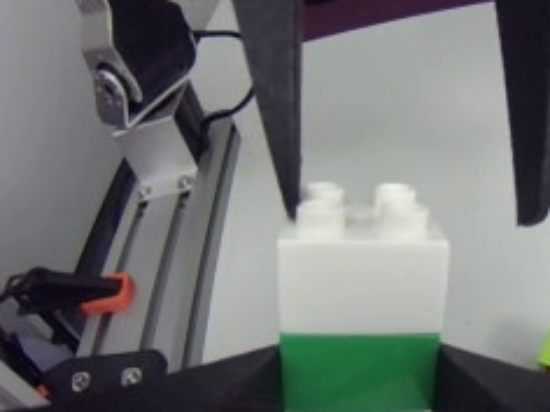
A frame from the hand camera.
Question: How much distance lies between the white brick at (x=367, y=287) and the point at (x=145, y=268), point to point?
Answer: It comes to 29.4cm.

Question: distance from camera to the point at (x=19, y=215)?
Answer: Looks like 148.7cm.

Question: Figure out the depth difference between the point at (x=255, y=217) and the closer green brick at (x=357, y=387)
Answer: Something like 33.1cm.

Question: So is the white brick at (x=367, y=287) further from the camera than 20cm, would you say?
Answer: no

Question: Between the green brick at (x=357, y=387) and the point at (x=255, y=217), what's the distance?
Answer: Straight line: 33.4cm.

Question: How far from the camera would you say the point at (x=355, y=108) is?
Answer: Close to 51.1cm.

